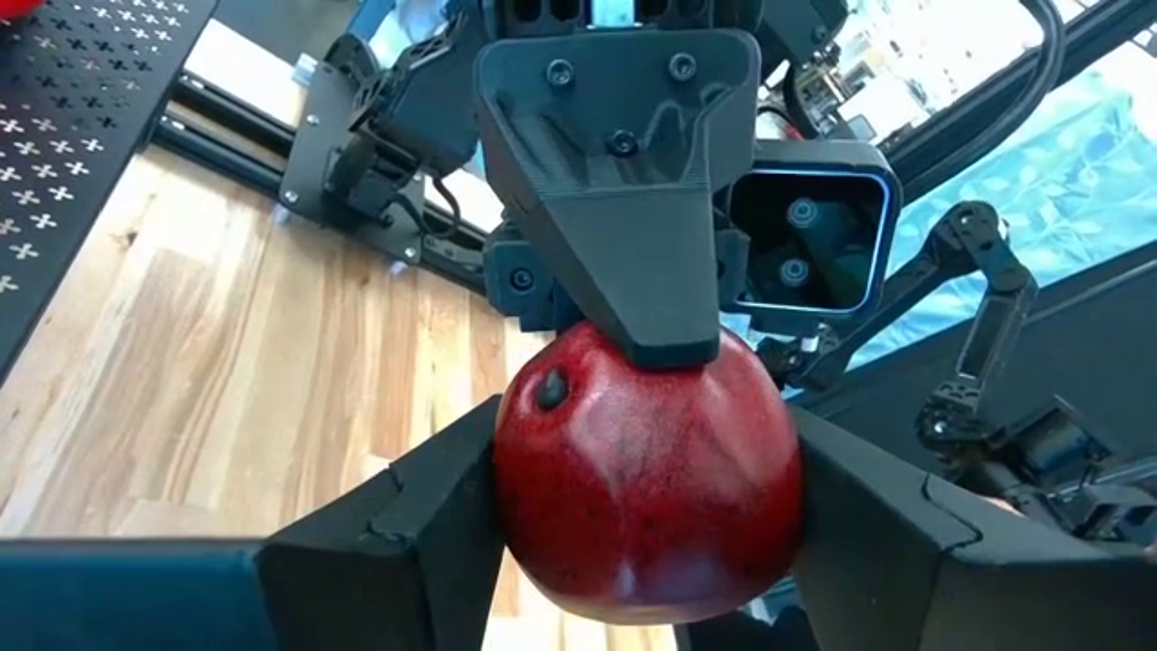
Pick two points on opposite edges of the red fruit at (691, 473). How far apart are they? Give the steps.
True size ≈ 4.4 cm
Edge pixels: (496, 473), (799, 473)
Size in pixels = 799 − 496 = 303 px
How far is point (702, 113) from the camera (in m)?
0.12
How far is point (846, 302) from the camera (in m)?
0.18
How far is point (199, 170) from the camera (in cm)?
44.6
